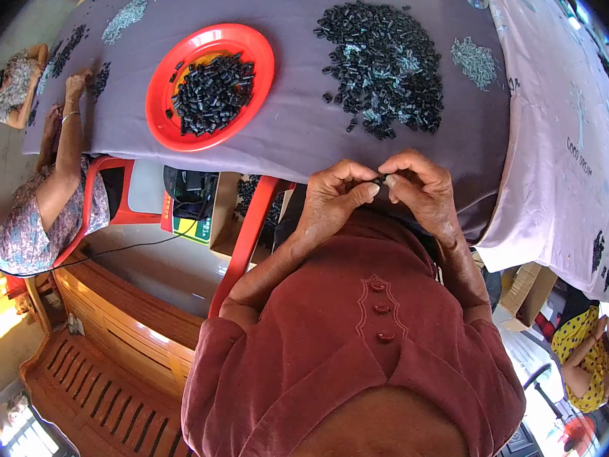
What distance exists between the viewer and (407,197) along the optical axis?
0.788 feet

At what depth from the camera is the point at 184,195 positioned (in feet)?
2.696

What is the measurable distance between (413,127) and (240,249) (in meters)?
0.366

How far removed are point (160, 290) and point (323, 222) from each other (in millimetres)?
1173

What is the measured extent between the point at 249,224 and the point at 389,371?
33.6 centimetres

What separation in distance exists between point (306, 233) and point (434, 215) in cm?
14.7

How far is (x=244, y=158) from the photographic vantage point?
36.8 centimetres

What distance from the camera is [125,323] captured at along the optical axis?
723 mm

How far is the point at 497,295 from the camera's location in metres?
0.673

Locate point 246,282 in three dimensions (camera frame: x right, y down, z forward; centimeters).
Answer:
(-8.7, 7.9, 33.7)

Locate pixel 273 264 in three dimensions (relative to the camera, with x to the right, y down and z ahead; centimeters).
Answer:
(-4.1, 4.8, 30.9)

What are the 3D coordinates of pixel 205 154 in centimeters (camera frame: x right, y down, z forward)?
(-17.3, -13.0, 37.2)

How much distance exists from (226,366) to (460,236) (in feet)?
0.980

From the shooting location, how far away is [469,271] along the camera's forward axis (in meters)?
0.273

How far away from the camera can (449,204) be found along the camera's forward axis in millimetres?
229

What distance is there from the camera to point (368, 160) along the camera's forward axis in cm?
35.1

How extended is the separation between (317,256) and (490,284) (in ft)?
2.612

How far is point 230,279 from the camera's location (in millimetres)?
416
